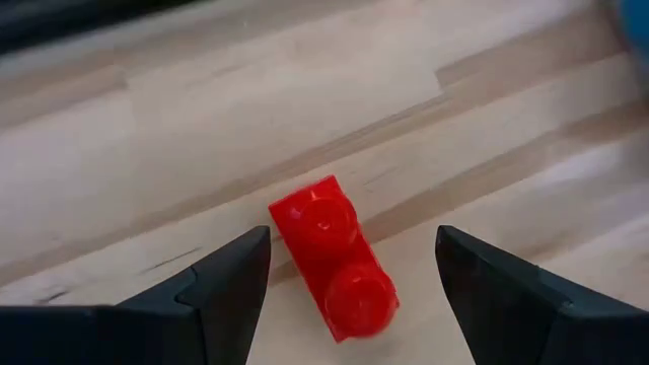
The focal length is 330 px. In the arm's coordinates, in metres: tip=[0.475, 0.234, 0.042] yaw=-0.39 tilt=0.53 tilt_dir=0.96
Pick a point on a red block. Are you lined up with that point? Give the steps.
Red block: pixel (350, 284)
Going straight down, the gripper lands at: (351, 242)
Error right in the picture ~ -0.001 m
Error up in the picture ~ -0.014 m
Picture right, in the arm's axes = (cos(yaw), sin(yaw)) = (cos(-0.39), sin(-0.39)) = (0.925, -0.380)
Picture up, in the arm's axes = (-sin(yaw), cos(yaw)) = (0.380, 0.925)
Move = error right * picture right + error up * picture up = -0.001 * (0.925, -0.380) + (-0.014) * (0.380, 0.925) = (-0.006, -0.013) m
Goal = tip + move = (0.475, 0.234) + (-0.006, -0.013) = (0.469, 0.221) m
Distance to move = sqrt((-0.006)**2 + (-0.013)**2) = 0.014 m
Lined up (within 0.02 m)? 0.014 < 0.02, so yes
